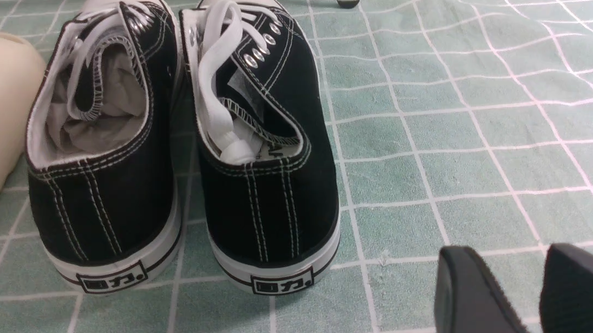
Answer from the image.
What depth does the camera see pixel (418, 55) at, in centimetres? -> Approx. 40.2 centimetres.
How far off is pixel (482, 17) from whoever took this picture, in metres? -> Approx. 0.439 metres.
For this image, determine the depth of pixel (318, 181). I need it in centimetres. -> Approx. 22.2 centimetres.
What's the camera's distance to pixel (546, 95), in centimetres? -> Approx. 34.8 centimetres.
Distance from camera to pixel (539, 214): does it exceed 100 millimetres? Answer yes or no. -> Yes.
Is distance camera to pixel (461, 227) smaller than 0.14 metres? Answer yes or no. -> No.
